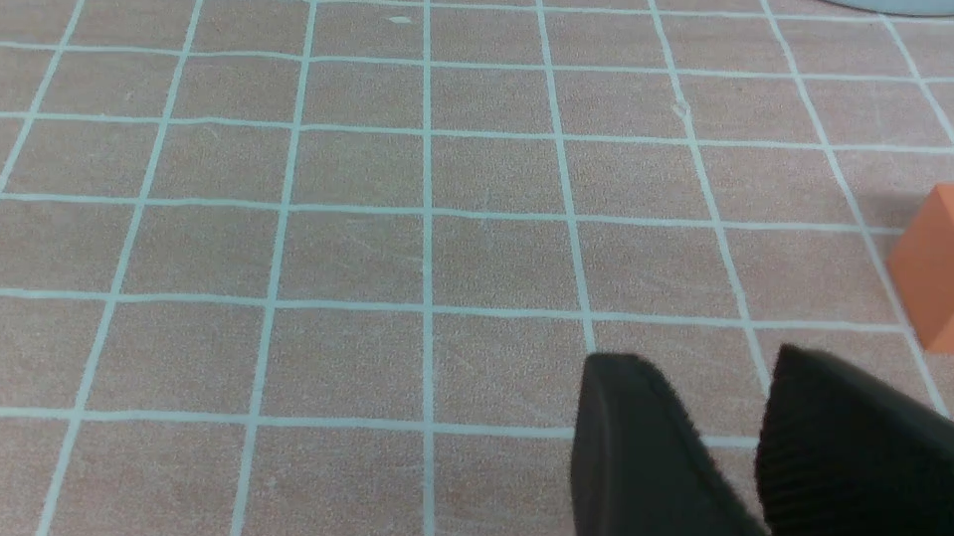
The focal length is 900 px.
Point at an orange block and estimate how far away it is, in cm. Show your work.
Position in the image: (950, 273)
Opposite edges: (939, 184), (939, 352)
Size in pixels = 352 - 184 = 168 px
Physical size ≈ 5.0 cm
Depth = focal length * physical size / size in pixels = 900 * 5.0 / 168 = 26.8 cm
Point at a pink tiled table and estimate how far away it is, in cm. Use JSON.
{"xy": [277, 154], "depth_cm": 32.1}
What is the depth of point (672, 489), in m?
0.089
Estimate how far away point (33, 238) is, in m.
0.293
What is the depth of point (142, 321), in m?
0.272
